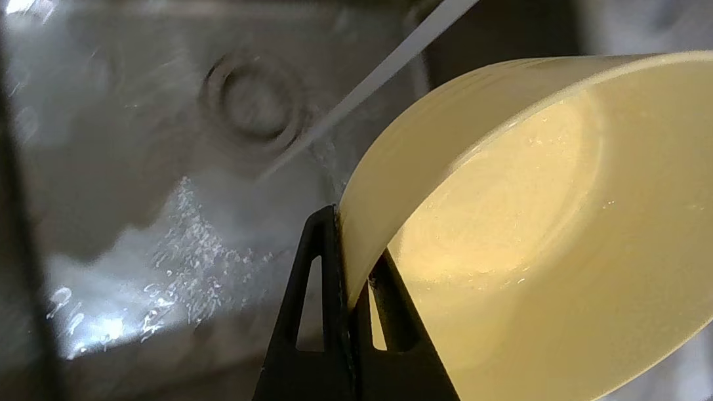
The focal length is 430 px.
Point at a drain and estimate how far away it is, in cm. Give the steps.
Location: (252, 96)
Edges: (213, 66), (296, 135)
Size in the image = sqrt((296 - 213)**2 + (135 - 66)**2) = 108 px
True size ~ 11.8 cm
Depth = focal length * true size / size in the image = 430 * 11.8 / 108 = 47.0 cm
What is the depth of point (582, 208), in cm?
15.7
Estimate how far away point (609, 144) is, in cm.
14.0
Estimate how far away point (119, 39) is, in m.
0.418
